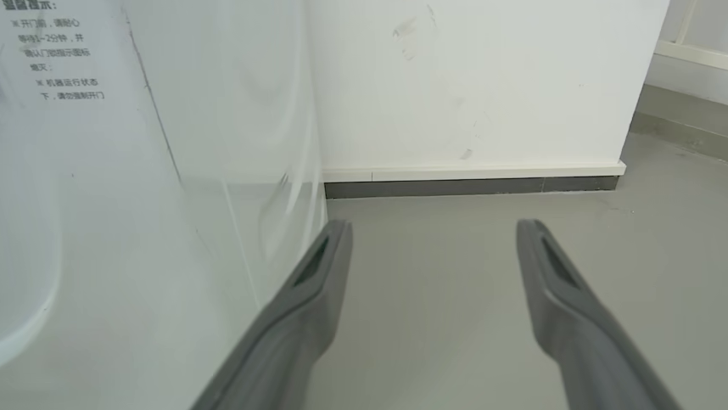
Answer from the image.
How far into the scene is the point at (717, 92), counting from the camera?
1224 millimetres

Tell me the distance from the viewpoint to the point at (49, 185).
253 millimetres

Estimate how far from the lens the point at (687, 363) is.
574 millimetres

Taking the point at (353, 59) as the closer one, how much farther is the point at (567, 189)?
125 millimetres

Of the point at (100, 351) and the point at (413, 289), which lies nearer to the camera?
The point at (100, 351)

